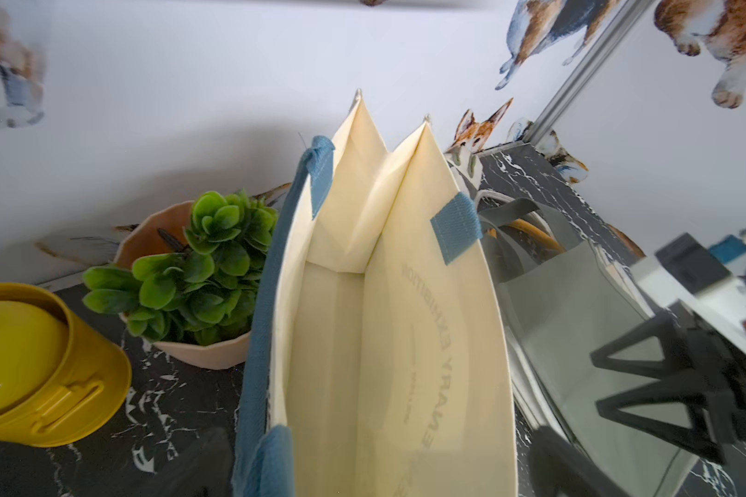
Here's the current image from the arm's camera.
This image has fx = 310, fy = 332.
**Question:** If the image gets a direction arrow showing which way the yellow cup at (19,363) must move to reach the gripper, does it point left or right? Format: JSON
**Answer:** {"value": "right"}

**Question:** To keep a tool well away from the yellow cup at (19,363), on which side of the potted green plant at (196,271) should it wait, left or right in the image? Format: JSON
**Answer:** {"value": "right"}

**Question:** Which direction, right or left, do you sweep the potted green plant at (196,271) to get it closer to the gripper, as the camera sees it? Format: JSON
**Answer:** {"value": "right"}

